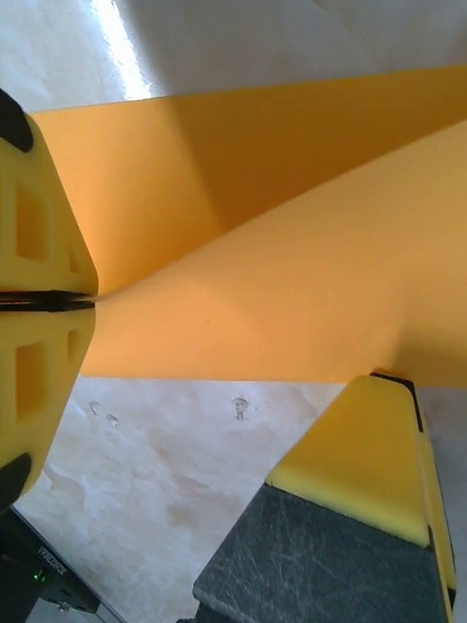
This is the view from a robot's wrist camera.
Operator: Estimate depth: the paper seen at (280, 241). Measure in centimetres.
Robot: 12.4 centimetres
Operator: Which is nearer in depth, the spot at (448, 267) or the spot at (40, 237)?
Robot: the spot at (40, 237)
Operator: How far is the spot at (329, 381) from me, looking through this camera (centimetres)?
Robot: 15.4 centimetres
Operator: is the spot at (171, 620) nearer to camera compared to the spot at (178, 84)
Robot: no
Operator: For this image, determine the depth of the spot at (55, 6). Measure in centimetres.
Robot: 10.1 centimetres
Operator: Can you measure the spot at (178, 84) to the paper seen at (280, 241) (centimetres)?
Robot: 4.9 centimetres
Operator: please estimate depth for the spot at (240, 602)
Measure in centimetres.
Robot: 9.8 centimetres
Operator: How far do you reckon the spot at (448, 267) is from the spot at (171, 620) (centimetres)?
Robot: 42.5 centimetres
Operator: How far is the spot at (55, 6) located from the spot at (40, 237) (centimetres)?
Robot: 6.9 centimetres
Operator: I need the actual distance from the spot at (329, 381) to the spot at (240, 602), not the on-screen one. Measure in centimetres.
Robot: 7.7 centimetres
